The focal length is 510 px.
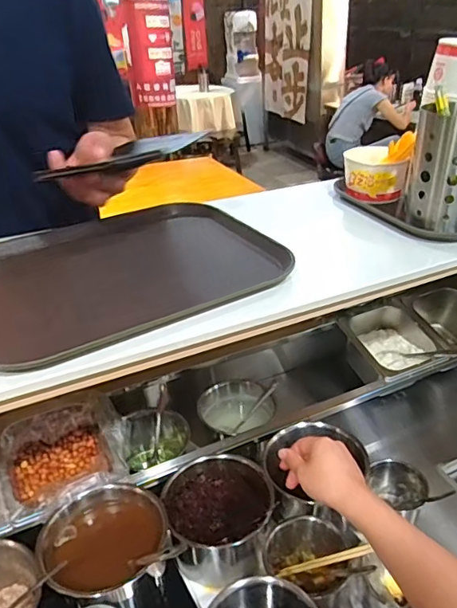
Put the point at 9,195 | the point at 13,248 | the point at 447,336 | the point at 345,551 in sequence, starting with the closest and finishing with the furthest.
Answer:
the point at 345,551
the point at 13,248
the point at 9,195
the point at 447,336

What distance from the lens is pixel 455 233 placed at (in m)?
0.76

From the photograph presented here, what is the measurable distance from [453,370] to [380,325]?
20.8cm

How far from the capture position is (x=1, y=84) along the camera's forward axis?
795mm

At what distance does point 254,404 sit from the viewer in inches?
37.21

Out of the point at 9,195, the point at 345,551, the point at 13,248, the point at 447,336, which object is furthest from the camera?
the point at 447,336

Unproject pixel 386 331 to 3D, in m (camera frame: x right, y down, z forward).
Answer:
(0.340, 0.059, 1.083)

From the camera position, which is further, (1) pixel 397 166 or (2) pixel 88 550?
(1) pixel 397 166

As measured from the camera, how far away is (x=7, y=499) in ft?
2.35

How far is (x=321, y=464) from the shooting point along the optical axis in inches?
21.14

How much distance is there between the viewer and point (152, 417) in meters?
0.87

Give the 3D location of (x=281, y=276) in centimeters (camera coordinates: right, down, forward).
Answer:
(7.0, -3.5, 66.3)

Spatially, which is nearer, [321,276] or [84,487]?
[84,487]

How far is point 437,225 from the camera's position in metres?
0.76

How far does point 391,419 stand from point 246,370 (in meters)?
0.34

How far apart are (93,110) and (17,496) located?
65.1cm

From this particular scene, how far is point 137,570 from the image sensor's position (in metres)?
0.64

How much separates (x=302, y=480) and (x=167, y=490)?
0.848 feet

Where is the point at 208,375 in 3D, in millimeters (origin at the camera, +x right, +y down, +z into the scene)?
(-45, 168, 1199)

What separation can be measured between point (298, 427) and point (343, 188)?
43.0 centimetres

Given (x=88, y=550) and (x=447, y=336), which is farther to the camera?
(x=447, y=336)

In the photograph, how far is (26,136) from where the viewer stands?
837 mm

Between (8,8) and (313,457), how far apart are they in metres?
0.77
